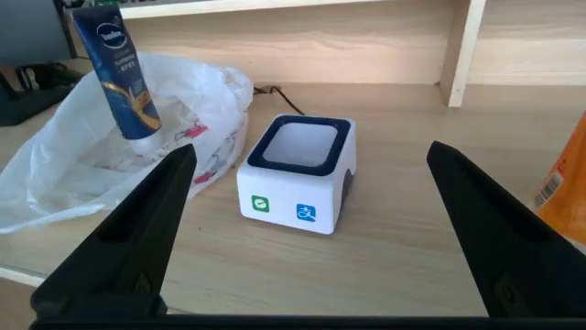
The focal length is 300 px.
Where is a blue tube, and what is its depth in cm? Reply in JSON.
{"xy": [120, 78], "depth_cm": 38.9}
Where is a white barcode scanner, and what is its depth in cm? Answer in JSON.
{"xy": [298, 183], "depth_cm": 26.5}
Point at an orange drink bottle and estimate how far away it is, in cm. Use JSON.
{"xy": [567, 183], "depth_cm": 22.6}
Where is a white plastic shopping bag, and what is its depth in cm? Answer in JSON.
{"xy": [46, 165], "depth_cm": 36.4}
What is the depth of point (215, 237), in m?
0.30
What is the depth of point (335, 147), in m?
0.29
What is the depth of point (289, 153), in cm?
29.7
